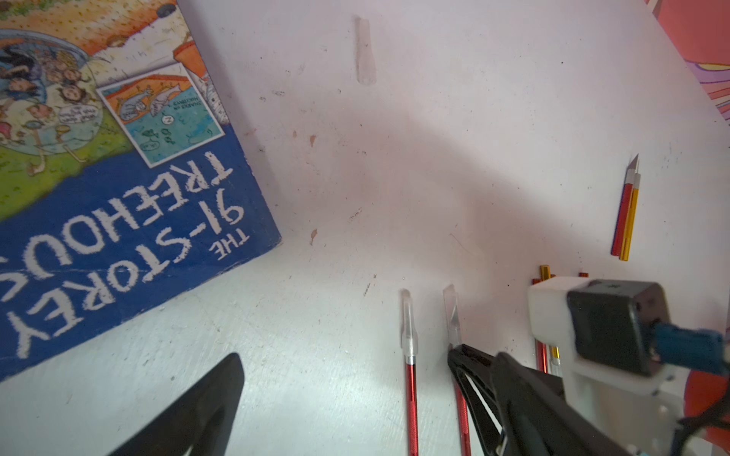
- Tell me the sideways distance I'd have to cover to line up with the blue picture book. Tell me briefly.
- Around 113 mm left.
- With 30 mm more along my pointing direction, would I still be short of the blue picture book? Answer yes or no.
- yes
